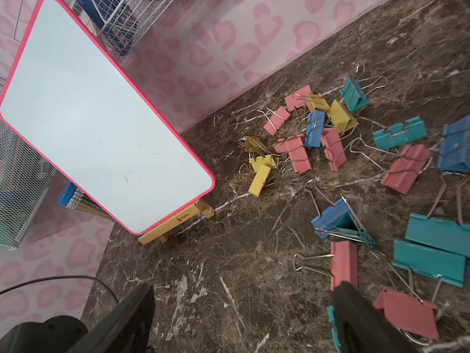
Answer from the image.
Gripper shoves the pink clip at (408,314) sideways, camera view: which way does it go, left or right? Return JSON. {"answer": "right"}
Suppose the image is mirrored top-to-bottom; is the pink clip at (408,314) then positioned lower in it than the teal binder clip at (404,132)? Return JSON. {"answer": "no"}
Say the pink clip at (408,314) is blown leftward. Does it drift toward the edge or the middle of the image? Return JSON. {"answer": "the middle"}
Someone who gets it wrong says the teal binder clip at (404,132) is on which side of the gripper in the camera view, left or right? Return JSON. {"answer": "left"}
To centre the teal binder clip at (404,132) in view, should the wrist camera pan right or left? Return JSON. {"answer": "right"}
